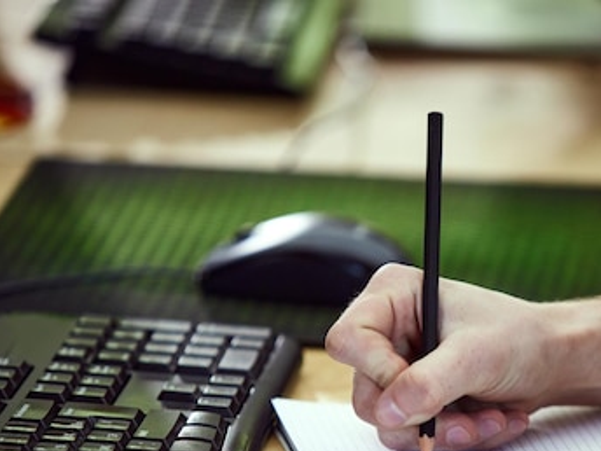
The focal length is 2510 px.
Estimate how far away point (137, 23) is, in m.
1.724
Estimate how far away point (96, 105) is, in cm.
168.6
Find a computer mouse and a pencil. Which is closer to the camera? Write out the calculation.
Computer mouse: pixel (299, 261), depth ≈ 135.1 cm
Pencil: pixel (430, 263), depth ≈ 116.1 cm
Depths: 116.1 < 135.1
Closer: pencil
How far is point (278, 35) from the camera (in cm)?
175.0
